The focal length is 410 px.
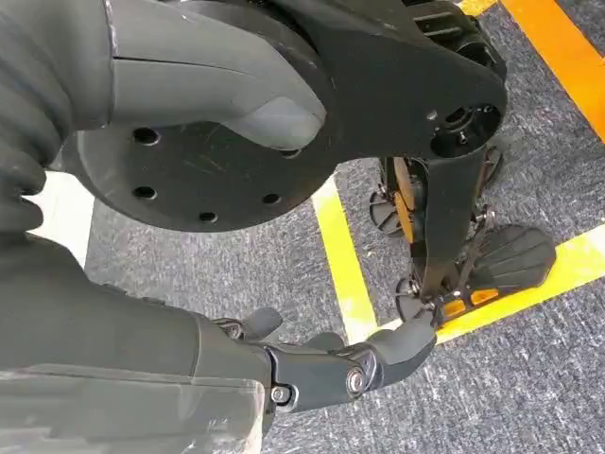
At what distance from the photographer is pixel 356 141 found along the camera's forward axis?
10.31 inches

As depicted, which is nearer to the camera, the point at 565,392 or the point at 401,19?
the point at 401,19

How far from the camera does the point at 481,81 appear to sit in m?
0.249

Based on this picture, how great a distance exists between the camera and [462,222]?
1.389 ft

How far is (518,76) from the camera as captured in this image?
71.0 cm

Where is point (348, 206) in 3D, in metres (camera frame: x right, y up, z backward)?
(0.099, 0.044, -0.876)

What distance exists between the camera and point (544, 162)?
0.639 metres

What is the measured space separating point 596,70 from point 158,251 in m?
1.126

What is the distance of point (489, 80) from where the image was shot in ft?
0.822

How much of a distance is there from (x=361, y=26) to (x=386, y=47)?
20 mm

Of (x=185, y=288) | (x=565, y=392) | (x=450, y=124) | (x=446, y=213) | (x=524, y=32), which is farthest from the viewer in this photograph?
(x=185, y=288)

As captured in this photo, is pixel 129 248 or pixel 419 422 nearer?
pixel 419 422

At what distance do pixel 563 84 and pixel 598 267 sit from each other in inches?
12.41

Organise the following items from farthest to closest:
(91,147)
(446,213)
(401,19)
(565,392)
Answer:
(565,392), (446,213), (401,19), (91,147)

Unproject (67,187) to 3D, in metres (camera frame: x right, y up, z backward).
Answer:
(-0.896, 0.150, -1.607)

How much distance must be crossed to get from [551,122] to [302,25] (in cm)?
62.5

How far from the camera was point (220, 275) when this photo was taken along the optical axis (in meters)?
1.043

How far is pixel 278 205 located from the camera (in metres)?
0.224

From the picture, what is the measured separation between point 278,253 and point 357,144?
0.705 metres

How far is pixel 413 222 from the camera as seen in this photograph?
420 millimetres

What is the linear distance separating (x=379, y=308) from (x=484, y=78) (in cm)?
57.2

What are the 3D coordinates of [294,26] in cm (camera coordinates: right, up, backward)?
(-0.3, 9.2, -18.9)
